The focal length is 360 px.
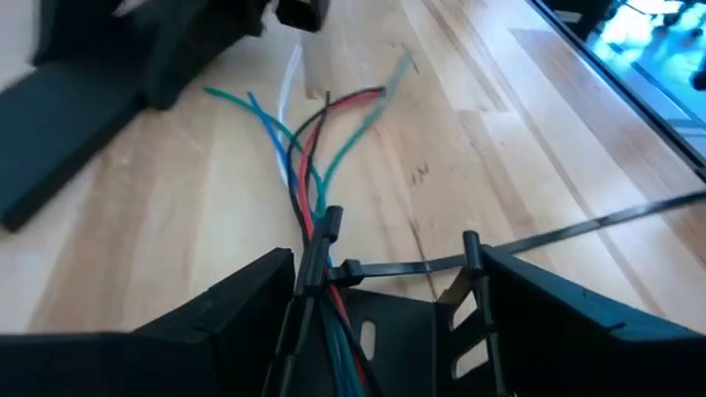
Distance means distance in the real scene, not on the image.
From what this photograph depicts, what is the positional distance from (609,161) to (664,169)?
37mm

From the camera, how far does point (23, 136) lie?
0.15 m

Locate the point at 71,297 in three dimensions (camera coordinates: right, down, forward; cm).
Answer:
(-9.5, 3.2, 11.7)

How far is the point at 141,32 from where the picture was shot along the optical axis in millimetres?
202

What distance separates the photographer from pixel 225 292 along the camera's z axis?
73 millimetres

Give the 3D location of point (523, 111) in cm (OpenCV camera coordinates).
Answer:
(11.0, -5.9, 23.4)

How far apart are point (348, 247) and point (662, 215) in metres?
0.17

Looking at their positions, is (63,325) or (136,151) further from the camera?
(136,151)

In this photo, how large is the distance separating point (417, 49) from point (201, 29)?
6.15 inches

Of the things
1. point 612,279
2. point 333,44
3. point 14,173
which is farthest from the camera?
point 333,44

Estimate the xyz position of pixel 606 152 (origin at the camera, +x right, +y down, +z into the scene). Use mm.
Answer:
(154, -30, 218)

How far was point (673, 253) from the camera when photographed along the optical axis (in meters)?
0.17

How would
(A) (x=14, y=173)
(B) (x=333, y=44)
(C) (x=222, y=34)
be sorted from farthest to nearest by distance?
(B) (x=333, y=44) → (C) (x=222, y=34) → (A) (x=14, y=173)

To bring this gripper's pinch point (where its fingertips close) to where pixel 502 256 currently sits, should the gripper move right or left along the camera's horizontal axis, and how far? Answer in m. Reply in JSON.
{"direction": "right", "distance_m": 0.029}

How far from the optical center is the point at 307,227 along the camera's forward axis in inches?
5.76

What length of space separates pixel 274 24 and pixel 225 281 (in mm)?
230

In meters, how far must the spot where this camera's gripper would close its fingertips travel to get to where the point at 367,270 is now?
0.03

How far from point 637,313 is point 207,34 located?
20.2cm

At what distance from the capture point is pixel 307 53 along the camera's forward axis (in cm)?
23.9

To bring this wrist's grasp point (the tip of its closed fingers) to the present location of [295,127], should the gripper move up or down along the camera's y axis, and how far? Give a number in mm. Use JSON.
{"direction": "up", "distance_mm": 58}

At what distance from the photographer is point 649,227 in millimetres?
181

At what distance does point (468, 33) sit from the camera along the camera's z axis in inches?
11.73

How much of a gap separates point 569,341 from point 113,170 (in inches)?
6.81

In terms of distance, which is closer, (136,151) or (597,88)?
(136,151)

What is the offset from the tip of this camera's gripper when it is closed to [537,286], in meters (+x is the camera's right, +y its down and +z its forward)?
(0.029, -0.001, -0.033)

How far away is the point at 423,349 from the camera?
122mm

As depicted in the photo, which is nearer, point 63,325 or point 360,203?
point 63,325
